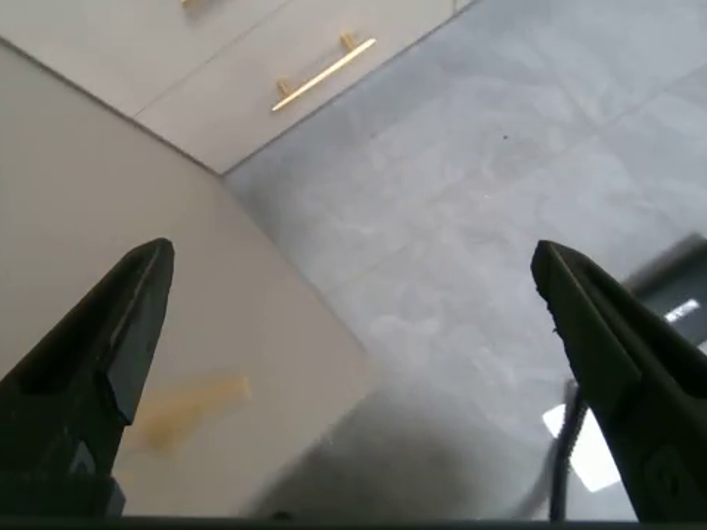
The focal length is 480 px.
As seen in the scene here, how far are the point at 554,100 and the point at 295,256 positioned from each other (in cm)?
46.8

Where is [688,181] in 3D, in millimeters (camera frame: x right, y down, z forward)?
(469, -117, 703)

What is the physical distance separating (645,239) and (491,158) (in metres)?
0.243

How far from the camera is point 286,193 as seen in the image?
805 millimetres

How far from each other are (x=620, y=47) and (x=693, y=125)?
0.508 feet

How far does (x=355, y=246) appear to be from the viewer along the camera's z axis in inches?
30.63

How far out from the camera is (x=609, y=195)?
72.2cm

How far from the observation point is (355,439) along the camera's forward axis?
0.742 m

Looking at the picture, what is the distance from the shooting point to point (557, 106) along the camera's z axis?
2.466ft

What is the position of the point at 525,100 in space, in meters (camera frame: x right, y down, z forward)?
(0.264, -0.254, 0.761)

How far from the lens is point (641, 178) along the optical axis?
717 millimetres

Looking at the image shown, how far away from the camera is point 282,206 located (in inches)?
31.60

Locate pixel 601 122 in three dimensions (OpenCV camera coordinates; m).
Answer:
(0.367, -0.211, 0.737)

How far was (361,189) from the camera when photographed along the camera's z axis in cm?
78.7

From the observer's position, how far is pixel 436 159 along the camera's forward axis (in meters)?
0.773

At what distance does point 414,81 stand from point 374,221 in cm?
24.0

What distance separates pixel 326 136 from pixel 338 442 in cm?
49.8

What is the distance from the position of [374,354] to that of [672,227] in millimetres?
459
